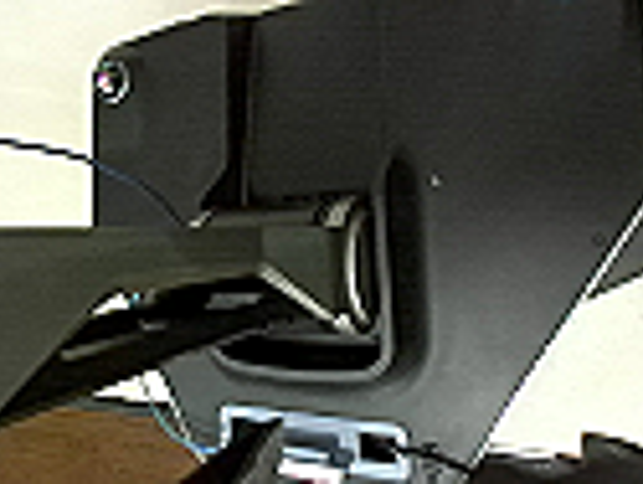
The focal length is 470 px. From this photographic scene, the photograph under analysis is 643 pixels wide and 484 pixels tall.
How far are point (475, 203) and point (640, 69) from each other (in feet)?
0.540

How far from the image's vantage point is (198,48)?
557 millimetres

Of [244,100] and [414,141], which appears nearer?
[414,141]

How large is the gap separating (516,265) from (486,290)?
1.34 inches

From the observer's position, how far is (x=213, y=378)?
0.535 meters

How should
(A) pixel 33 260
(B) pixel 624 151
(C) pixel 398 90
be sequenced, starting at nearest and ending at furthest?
(A) pixel 33 260 → (B) pixel 624 151 → (C) pixel 398 90

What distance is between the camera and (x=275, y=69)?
21.68 inches

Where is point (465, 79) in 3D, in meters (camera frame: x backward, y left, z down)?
(-0.407, -0.129, -0.145)

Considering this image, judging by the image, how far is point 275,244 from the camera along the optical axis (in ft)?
1.046

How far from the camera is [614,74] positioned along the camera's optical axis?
35.9 centimetres

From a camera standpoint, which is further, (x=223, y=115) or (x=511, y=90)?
(x=223, y=115)

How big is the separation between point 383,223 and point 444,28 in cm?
19.0

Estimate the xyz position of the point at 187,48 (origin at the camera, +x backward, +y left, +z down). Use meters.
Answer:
(-0.564, 0.157, -0.229)

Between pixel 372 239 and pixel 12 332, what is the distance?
27.1 centimetres

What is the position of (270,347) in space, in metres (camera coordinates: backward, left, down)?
(-0.510, 0.055, 0.114)

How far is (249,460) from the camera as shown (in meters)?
0.120

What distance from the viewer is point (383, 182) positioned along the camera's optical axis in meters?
0.404

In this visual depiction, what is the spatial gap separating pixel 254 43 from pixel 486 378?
452mm

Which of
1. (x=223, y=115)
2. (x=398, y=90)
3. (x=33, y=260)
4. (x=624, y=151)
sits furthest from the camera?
(x=223, y=115)

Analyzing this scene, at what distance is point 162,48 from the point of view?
0.582 m

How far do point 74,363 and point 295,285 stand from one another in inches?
5.71

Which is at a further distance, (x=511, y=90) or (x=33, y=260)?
(x=511, y=90)

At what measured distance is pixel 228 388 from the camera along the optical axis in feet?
1.719
